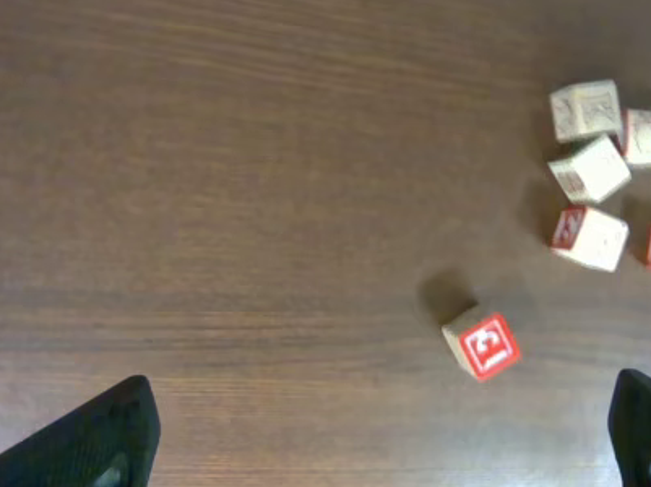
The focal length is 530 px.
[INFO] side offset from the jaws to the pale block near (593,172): Right 125 mm
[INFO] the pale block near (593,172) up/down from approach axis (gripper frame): Down 45 mm
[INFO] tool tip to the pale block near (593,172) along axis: 228 mm
